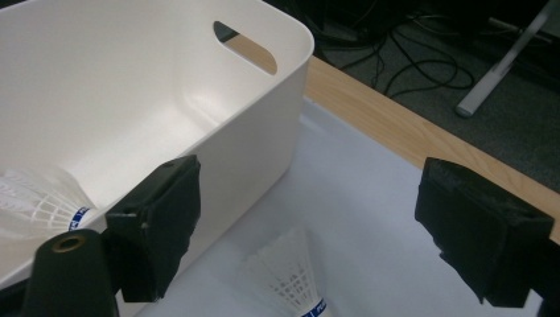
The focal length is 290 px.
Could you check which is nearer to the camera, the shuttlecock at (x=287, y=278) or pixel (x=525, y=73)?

shuttlecock at (x=287, y=278)

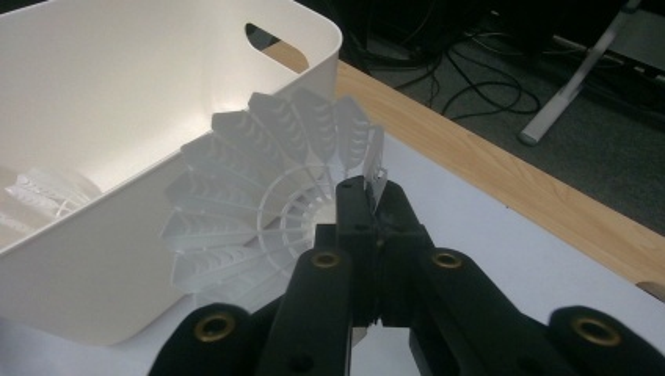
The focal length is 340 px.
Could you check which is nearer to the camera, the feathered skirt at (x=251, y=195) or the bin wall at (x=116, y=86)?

feathered skirt

